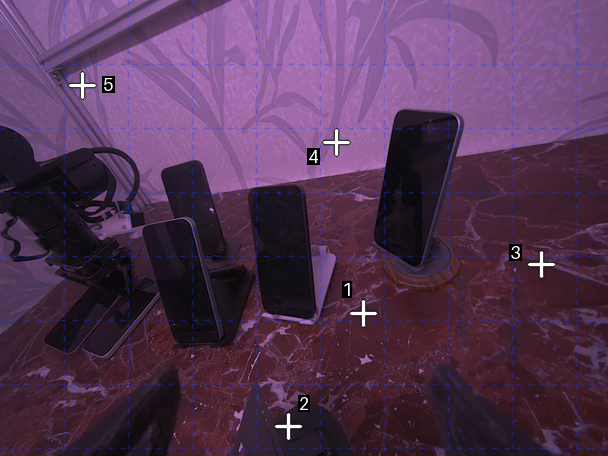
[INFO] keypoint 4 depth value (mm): 592
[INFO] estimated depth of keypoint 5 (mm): 666
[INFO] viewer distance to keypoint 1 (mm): 306
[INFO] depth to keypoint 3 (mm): 289
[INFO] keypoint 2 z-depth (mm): 238
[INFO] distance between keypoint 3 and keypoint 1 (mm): 203
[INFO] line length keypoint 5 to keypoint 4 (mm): 678
